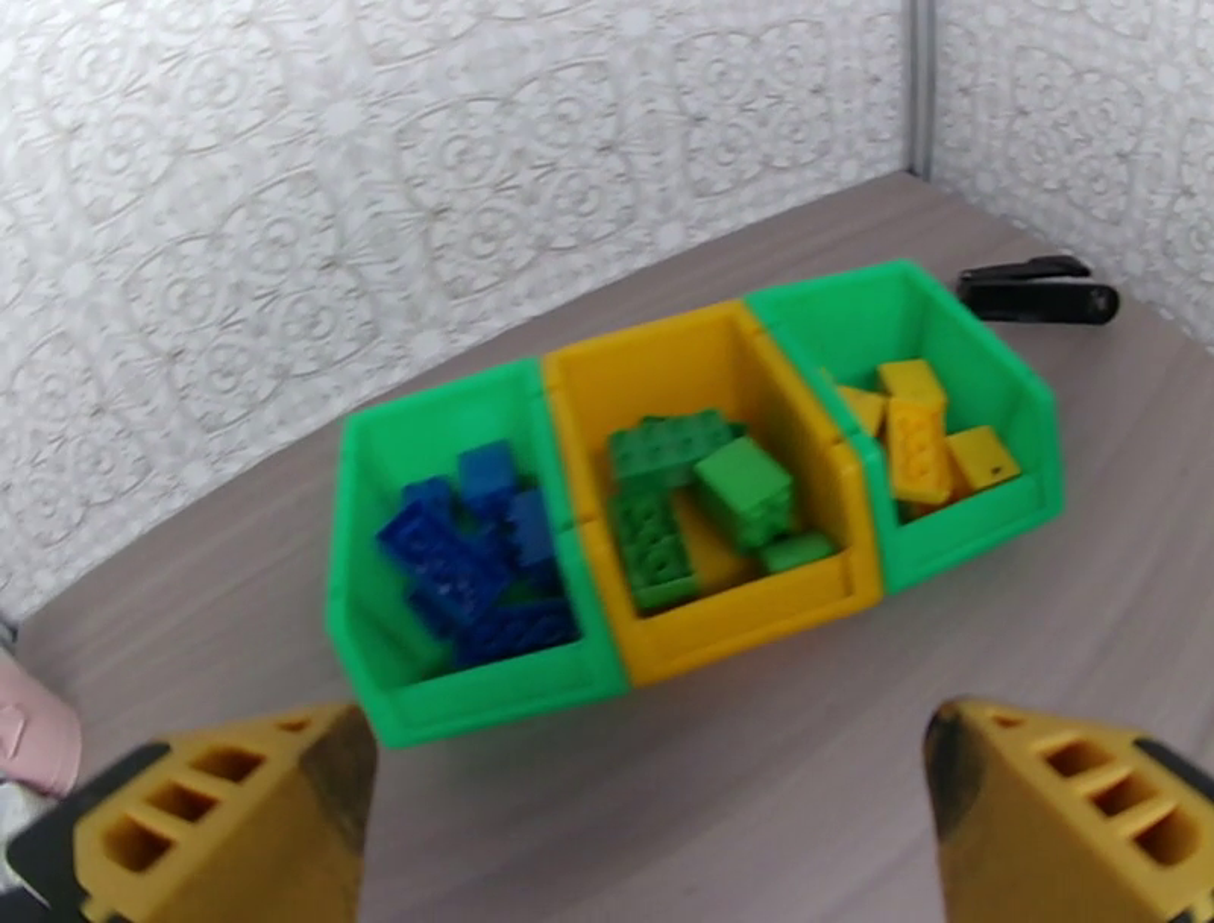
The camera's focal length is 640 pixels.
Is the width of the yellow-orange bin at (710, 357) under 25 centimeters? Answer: yes
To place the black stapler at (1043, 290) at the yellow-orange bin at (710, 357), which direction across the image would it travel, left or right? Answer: left
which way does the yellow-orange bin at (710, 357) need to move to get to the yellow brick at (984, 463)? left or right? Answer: right
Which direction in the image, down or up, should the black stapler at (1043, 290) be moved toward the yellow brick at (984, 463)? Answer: down
